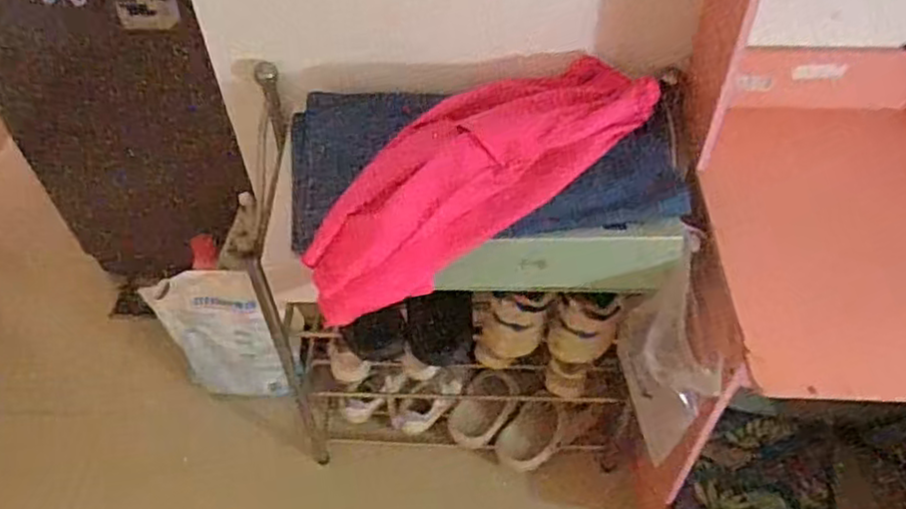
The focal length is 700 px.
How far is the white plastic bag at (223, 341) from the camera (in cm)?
138.2
